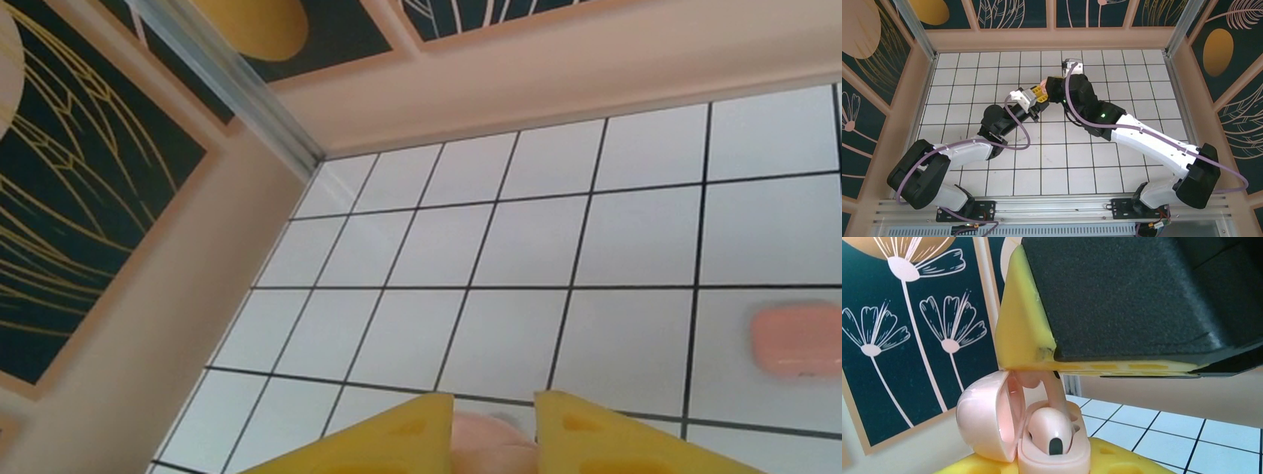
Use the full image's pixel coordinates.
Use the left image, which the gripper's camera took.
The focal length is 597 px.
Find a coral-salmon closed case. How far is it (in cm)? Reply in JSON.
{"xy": [806, 340], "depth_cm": 36.0}
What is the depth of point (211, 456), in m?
0.55
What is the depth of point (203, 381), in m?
0.63
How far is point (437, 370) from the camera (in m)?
0.50
